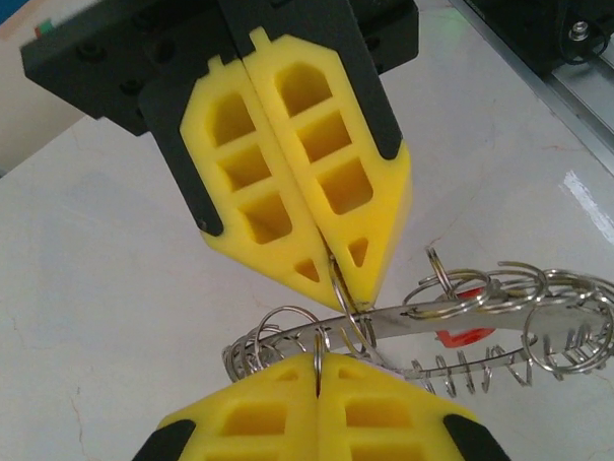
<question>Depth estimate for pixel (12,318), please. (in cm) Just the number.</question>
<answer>47.9</answer>
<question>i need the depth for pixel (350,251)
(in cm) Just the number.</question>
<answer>9.0</answer>
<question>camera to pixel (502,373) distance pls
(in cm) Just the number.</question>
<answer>23.4</answer>
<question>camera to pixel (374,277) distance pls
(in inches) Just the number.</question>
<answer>3.5</answer>
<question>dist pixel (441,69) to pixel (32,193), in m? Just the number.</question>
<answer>0.568</answer>
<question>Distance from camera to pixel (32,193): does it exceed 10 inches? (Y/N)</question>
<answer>Y</answer>
